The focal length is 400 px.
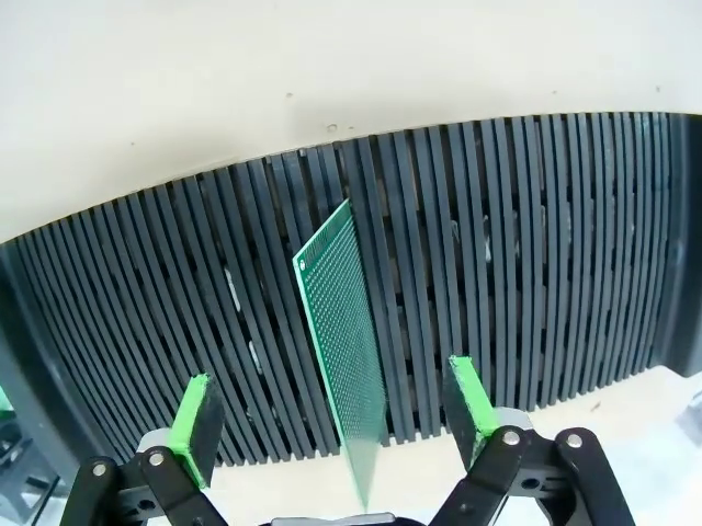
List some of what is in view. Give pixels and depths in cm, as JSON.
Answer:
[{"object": "black ribbed rack", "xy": [527, 252], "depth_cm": 18.5}]

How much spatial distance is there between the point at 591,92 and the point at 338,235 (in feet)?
0.539

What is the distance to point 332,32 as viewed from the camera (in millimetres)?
164

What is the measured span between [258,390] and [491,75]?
0.207m

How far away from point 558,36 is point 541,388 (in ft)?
0.674

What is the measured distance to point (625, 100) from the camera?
179 millimetres

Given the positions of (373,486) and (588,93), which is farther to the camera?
(373,486)

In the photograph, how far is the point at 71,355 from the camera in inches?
7.69

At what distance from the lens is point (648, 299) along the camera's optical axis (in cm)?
20.0

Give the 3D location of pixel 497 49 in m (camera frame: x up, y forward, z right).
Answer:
(0.111, 0.169, 0.072)

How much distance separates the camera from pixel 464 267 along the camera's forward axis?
18.7cm

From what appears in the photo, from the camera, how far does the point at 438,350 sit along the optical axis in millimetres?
207

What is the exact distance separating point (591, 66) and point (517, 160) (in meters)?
0.084

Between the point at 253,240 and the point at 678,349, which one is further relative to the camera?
the point at 678,349

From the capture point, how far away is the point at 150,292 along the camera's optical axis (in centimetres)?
18.2

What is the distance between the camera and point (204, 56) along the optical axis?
16.4cm

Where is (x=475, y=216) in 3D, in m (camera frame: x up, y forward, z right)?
(0.026, 0.178, 0.057)

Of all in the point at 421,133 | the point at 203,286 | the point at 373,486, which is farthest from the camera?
the point at 373,486
